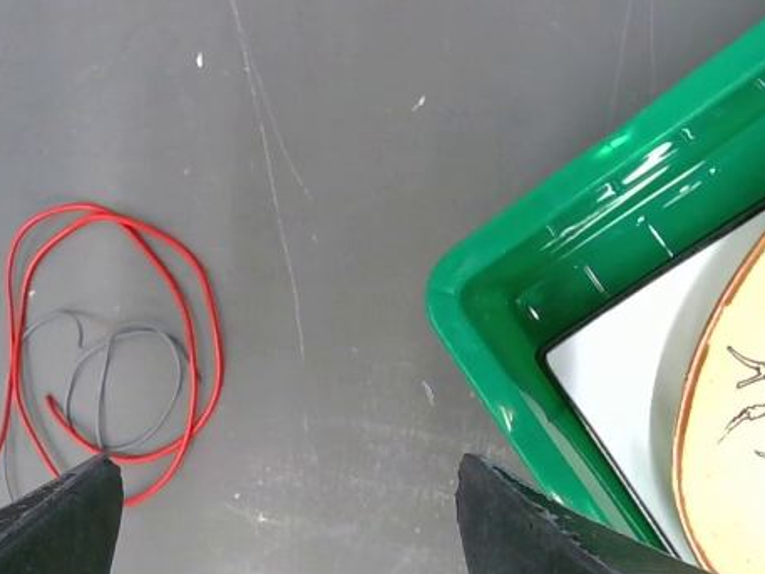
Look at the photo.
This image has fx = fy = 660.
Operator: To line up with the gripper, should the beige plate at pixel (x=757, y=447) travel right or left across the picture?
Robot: Left.
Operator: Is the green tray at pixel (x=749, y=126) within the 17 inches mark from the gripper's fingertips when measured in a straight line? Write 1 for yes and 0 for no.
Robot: 1
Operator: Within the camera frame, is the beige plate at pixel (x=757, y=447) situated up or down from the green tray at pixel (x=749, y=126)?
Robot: Down.
